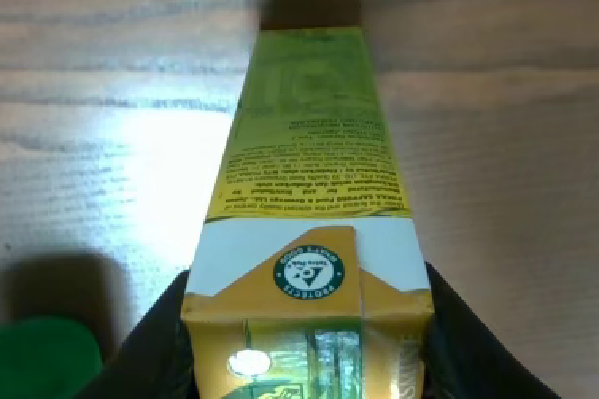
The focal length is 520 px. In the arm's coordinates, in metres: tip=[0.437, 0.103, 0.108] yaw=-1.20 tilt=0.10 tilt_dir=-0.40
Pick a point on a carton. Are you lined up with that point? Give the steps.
Carton: pixel (307, 306)
Spot straight below the gripper: (295, 312)
Gap right in the image ~ 0.001 m
Gap up in the image ~ 0.016 m
Image right, in the arm's axes = (cos(yaw), sin(yaw)) = (cos(-1.20), sin(-1.20)) = (0.362, -0.932)
Image up, in the arm's axes = (-sin(yaw), cos(yaw)) = (0.932, 0.362)
Move = gap right * image right + gap up * image up = 0.001 * (0.362, -0.932) + 0.016 * (0.932, 0.362) = (0.015, 0.005) m
New position = tip + move = (0.437, 0.103) + (0.015, 0.005) = (0.452, 0.108) m
Distance to move = sqrt(0.015**2 + 0.005**2) = 0.016 m
Lined up (within 0.02 m)? 0.016 < 0.02, so yes
